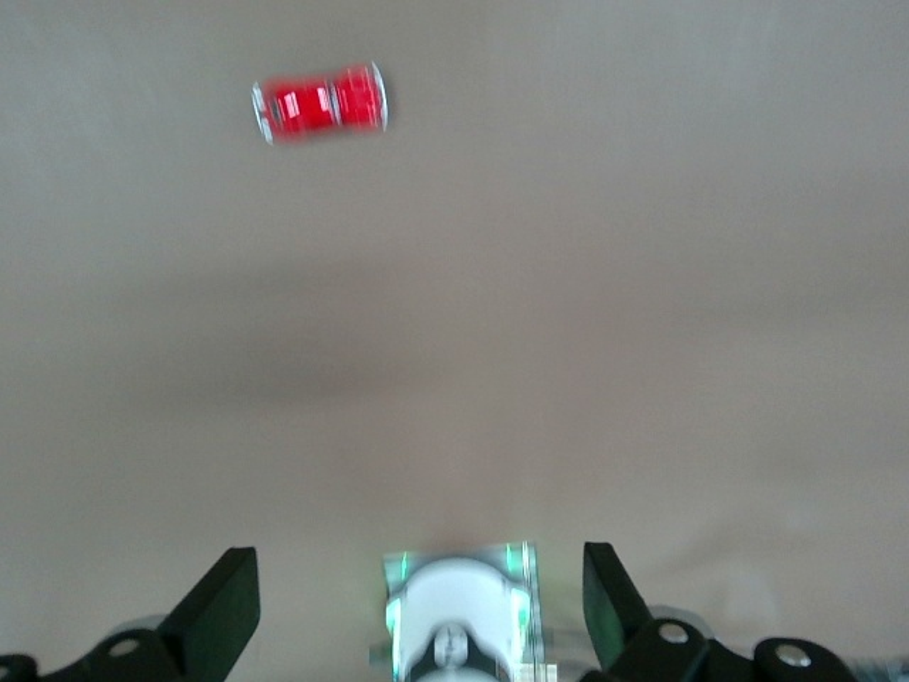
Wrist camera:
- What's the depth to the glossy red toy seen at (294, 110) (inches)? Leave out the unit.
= 19.2
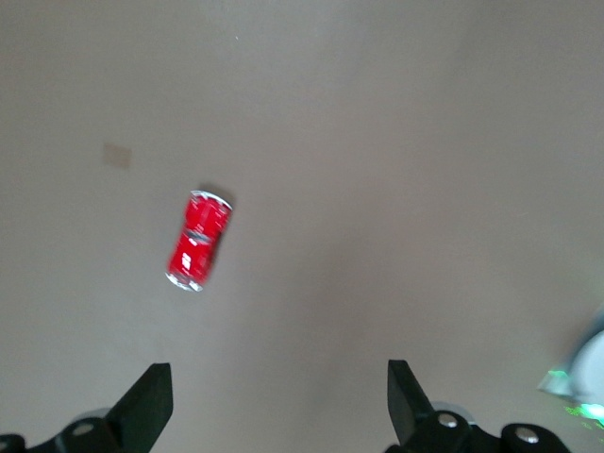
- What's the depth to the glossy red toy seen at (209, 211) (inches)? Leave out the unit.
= 15.4
